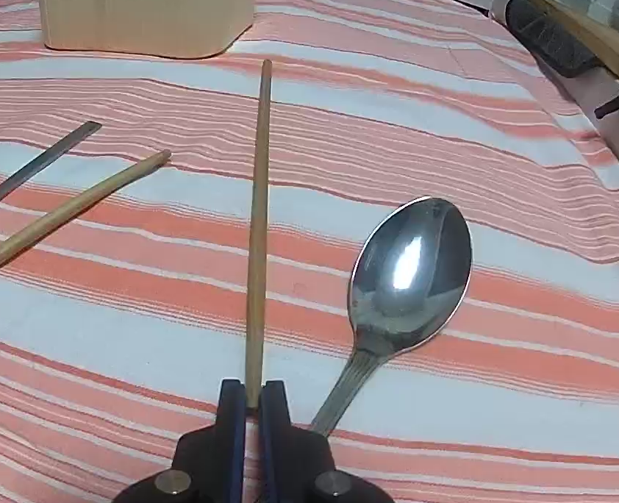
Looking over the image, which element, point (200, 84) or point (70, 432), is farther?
point (200, 84)

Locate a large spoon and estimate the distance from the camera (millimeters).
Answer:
[413, 272], 149 millimeters

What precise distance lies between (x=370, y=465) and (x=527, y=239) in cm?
14.0

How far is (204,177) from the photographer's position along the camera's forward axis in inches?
7.76

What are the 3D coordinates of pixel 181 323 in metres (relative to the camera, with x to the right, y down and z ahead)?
(-0.041, 0.023, 0.141)

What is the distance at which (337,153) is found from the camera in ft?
0.745

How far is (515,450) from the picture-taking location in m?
0.125

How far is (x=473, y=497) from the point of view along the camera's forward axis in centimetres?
11.3

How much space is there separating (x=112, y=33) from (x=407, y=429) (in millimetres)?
317

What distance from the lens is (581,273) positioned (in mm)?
191

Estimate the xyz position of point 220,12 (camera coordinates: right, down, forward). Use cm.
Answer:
(-5.9, -17.4, 29.1)

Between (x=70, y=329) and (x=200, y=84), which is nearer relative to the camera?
(x=70, y=329)

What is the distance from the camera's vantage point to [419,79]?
31.8 centimetres

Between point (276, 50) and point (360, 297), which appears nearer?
point (360, 297)

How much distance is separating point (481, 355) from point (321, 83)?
0.206m

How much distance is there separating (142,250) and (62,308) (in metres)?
0.038

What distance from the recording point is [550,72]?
404 millimetres

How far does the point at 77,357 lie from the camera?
0.124 meters
